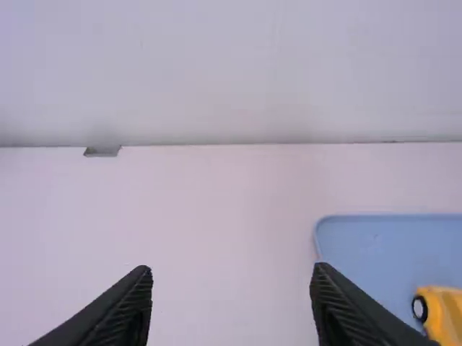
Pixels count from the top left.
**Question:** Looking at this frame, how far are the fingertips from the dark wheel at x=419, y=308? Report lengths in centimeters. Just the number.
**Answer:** 33.9

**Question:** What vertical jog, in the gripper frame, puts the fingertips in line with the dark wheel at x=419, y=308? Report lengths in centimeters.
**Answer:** down: 20.8

